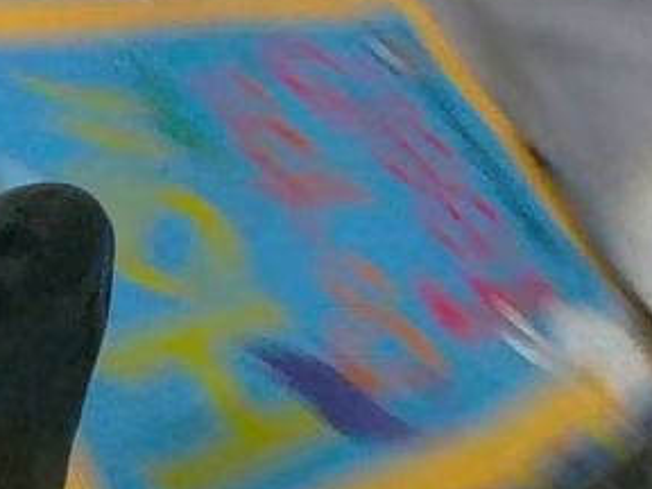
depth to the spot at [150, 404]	19.8 centimetres.
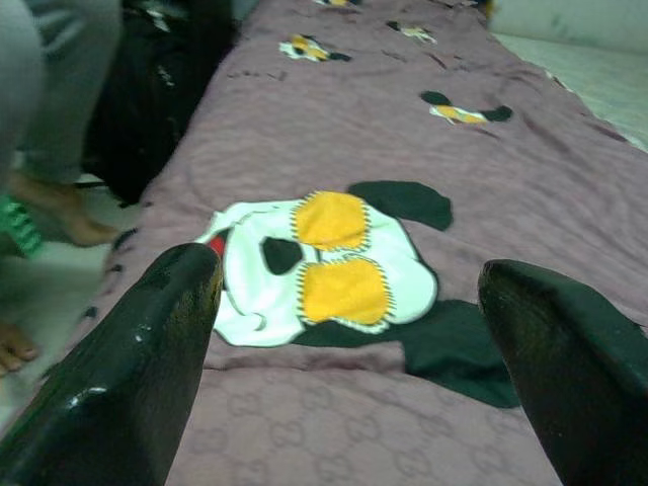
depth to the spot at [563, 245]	36.8 centimetres.
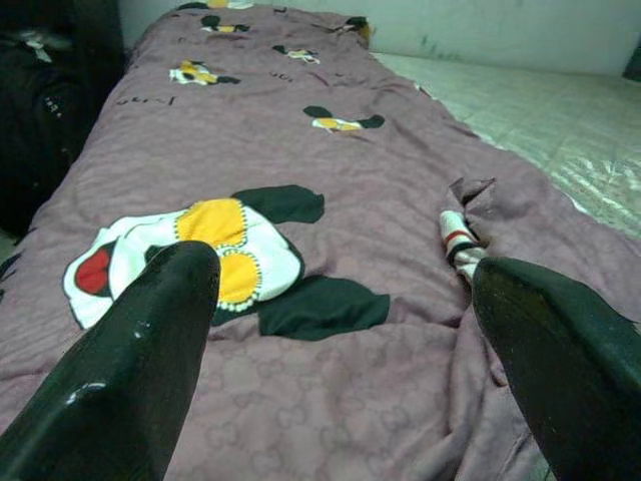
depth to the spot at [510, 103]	105.4 centimetres.
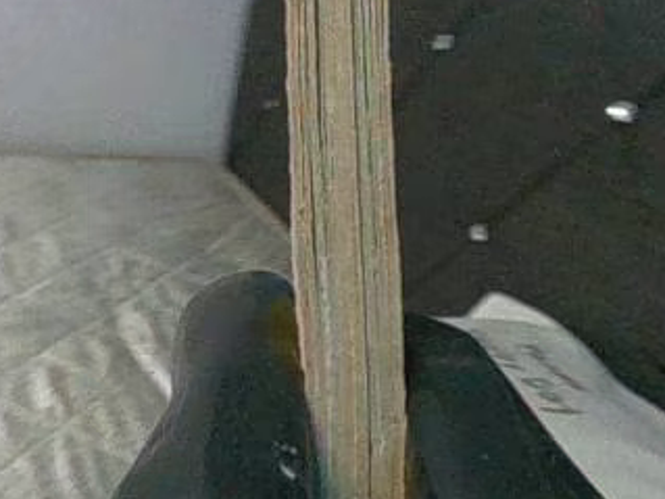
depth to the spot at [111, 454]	73.6 centimetres.
